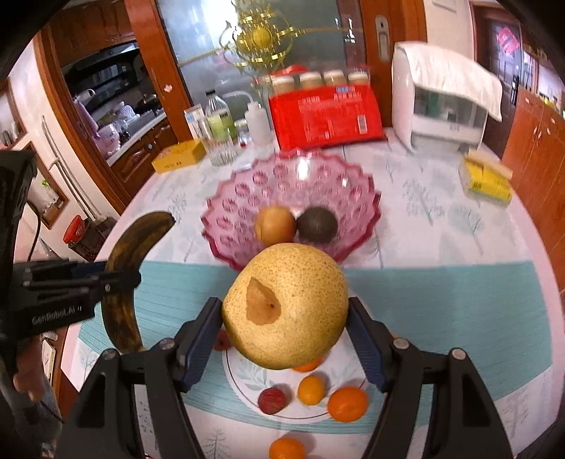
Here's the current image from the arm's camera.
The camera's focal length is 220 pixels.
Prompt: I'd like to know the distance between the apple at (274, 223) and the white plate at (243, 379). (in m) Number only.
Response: 0.212

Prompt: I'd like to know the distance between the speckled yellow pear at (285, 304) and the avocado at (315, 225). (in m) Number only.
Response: 0.210

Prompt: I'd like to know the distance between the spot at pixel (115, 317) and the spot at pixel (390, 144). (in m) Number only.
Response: 0.652

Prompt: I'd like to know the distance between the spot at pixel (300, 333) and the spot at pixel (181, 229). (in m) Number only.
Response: 0.408

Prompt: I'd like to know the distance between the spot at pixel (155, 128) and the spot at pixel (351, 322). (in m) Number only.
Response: 1.906

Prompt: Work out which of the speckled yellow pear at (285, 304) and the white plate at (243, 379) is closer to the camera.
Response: speckled yellow pear

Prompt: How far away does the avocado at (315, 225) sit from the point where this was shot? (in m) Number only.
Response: 0.292

